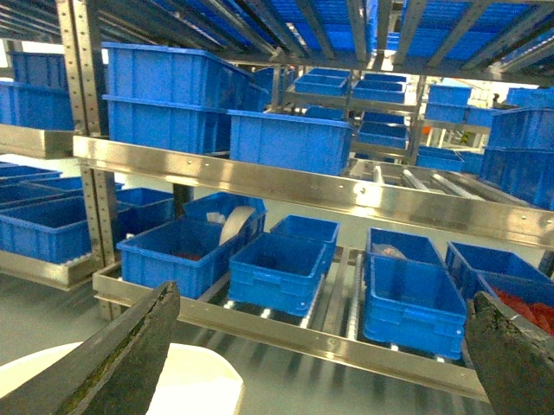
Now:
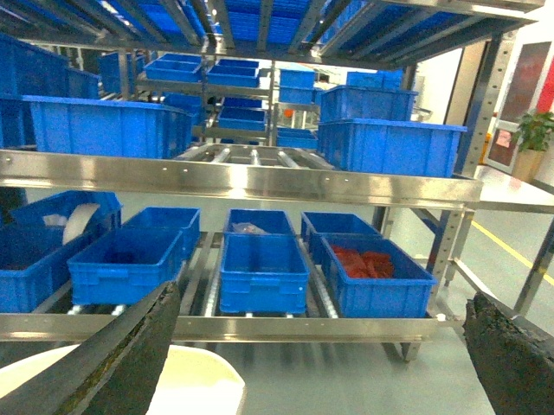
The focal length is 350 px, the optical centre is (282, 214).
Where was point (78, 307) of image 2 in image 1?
[232, 302]
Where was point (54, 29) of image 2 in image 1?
[239, 50]
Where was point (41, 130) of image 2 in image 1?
[236, 140]
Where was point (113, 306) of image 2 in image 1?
[262, 308]
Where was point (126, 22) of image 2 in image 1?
[302, 41]
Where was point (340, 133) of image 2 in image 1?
[538, 163]
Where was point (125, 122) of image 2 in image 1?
[310, 138]
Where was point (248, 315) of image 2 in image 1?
[394, 347]
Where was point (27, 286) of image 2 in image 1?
[197, 276]
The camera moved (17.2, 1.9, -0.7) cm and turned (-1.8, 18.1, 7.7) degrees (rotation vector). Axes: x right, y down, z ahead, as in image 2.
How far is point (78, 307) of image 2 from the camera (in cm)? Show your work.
Same point in image 1: (232, 302)
Lens distortion: small
With the camera's turn undone = (232, 302) rotated by (1.8, -18.1, -7.7) degrees = (124, 313)
Parallax in x = 124 - 78 = 46 px
Pixels from centre = 124 - 282 = -158 px
Depth = (focal length · move right - pixels from centre · move ahead) / parallax = (350 · 17.2 - (-158) · (-0.7)) / 46 = (6020 - 110.6) / 46 = 5909.4 / 46 = 128.5 cm
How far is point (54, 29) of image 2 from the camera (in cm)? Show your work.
Same point in image 1: (239, 50)
Lens distortion: small
With the camera's turn undone = (239, 50) rotated by (1.8, -18.1, -7.7) degrees = (90, 34)
Parallax in x = 90 - 54 = 36 px
Pixels from centre = 90 - 282 = -192 px
Depth = (focal length · move right - pixels from centre · move ahead) / parallax = (350 · 17.2 - (-192) · (-0.7)) / 36 = (6020 - 134.4) / 36 = 5885.6 / 36 = 163.5 cm
